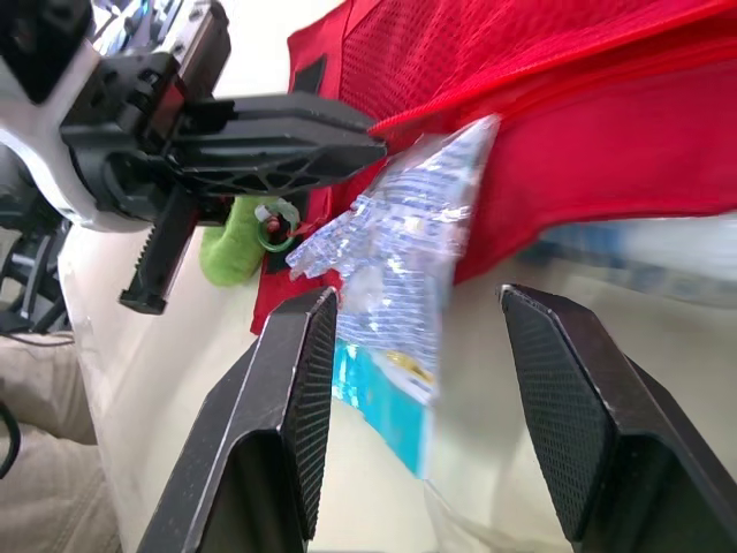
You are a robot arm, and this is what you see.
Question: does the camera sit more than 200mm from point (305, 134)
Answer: No.

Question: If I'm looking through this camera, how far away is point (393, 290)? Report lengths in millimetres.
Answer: 120mm.

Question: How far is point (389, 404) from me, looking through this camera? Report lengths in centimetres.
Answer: 13.8cm.

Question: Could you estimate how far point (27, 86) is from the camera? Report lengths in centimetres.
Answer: 13.4cm.

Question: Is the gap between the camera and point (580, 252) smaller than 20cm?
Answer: Yes.

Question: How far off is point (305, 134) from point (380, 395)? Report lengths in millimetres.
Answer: 85mm.

